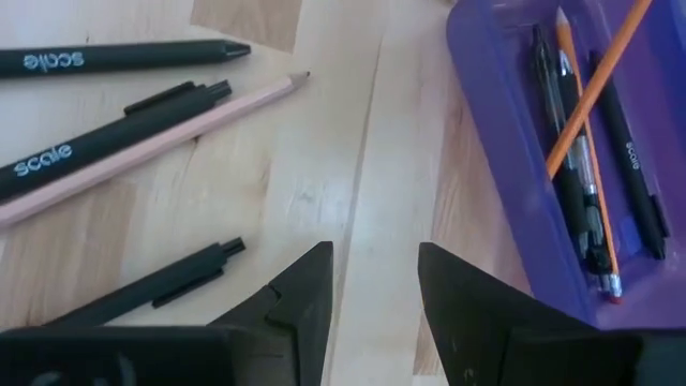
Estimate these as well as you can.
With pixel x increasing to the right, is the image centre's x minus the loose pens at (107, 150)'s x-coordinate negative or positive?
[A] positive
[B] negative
A
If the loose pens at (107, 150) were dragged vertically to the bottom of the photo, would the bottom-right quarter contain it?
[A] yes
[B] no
B
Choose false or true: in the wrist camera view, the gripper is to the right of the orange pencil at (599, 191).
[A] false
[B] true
A
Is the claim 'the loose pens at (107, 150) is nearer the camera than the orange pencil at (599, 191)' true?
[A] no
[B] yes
B
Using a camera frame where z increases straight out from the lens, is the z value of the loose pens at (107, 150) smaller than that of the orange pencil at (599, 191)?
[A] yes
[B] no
A
